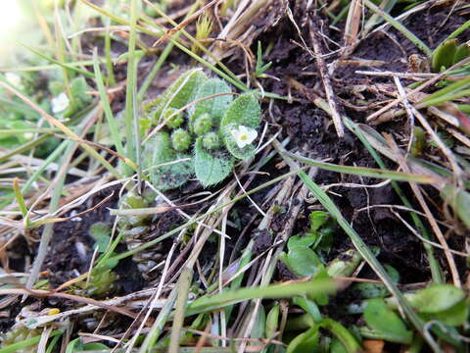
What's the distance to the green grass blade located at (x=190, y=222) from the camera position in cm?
Approximately 9 centimetres
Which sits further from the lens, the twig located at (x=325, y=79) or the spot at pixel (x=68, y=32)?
The spot at pixel (x=68, y=32)
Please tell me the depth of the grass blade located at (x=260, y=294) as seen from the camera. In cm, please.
Approximately 7 centimetres
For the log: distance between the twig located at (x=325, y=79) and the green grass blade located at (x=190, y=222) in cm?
Approximately 4 centimetres
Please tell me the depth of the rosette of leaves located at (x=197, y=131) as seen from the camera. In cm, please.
Approximately 10 centimetres
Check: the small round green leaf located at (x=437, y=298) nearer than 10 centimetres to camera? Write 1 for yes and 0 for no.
1
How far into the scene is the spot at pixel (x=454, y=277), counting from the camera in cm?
Approximately 8 centimetres
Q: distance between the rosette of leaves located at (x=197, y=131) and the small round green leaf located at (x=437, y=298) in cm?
Approximately 5 centimetres
